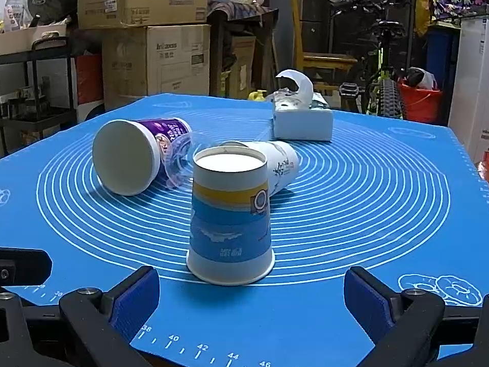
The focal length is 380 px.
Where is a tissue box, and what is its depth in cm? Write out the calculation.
Location: (290, 123)
Endpoints: (273, 115), (332, 117)
Apparent size = sqrt((332 - 273)^2 + (117 - 115)^2) = 59 px
Physical size: about 9.1 cm
Depth = focal length * physical size / apparent size = 380 * 9.1 / 59 = 58.6 cm
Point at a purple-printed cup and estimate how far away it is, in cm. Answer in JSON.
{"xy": [129, 150], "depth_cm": 37.6}
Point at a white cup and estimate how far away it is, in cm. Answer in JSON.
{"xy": [282, 160], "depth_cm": 38.0}
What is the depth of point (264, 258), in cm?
27.6
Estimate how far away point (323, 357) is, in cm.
21.0
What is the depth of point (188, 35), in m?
1.387
